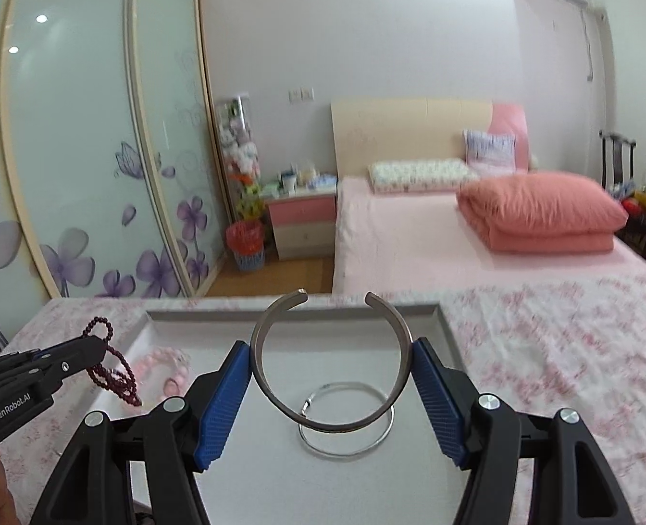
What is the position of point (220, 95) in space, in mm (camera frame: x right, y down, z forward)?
(-771, -1246, 1869)

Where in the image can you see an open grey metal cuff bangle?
[330, 365]

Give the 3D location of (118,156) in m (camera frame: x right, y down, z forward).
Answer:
(-0.947, -0.496, 1.072)

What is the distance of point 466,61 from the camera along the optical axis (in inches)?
63.05

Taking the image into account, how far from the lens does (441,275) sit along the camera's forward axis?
0.912 metres

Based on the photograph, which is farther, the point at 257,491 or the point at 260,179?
the point at 260,179

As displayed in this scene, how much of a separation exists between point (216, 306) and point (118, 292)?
1.099 meters

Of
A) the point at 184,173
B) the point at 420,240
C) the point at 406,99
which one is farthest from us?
the point at 406,99

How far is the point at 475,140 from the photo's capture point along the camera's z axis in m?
1.723

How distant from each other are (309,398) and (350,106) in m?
1.997

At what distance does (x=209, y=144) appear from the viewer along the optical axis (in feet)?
6.335

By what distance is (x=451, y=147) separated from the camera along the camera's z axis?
185.8 cm

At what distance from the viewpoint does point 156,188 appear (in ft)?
4.382

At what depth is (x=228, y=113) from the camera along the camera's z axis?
5.909ft

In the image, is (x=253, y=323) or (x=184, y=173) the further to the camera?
(x=184, y=173)

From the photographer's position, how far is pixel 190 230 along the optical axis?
5.543ft

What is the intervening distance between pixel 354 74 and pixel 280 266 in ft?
4.723

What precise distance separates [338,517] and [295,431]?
77mm
